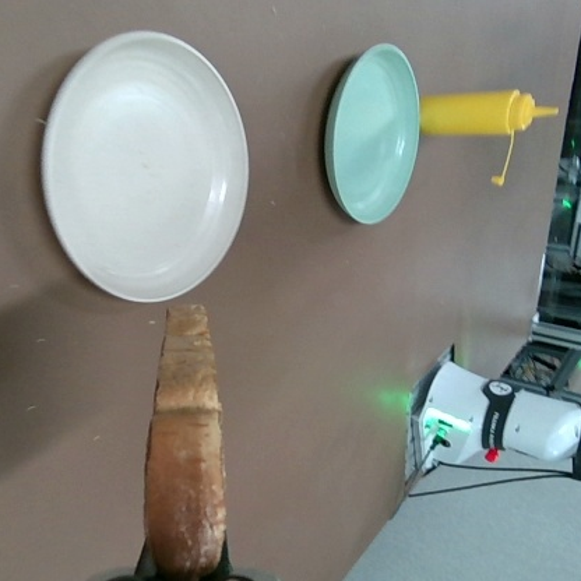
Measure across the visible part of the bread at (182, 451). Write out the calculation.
True size ≈ 1.8 cm
Edge pixels: (147, 451), (222, 451)
Apparent size = 222 − 147 = 75 px
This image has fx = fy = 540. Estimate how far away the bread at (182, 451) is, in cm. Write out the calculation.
Depth = focal length × true size / apparent size = 540 × 1.8 / 75 = 13.0 cm
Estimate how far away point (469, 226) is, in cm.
101.4
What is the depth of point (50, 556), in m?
0.466
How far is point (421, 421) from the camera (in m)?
1.035
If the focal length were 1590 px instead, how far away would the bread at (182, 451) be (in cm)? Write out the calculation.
Depth = focal length × true size / apparent size = 1590 × 1.8 / 75 = 38.2 cm
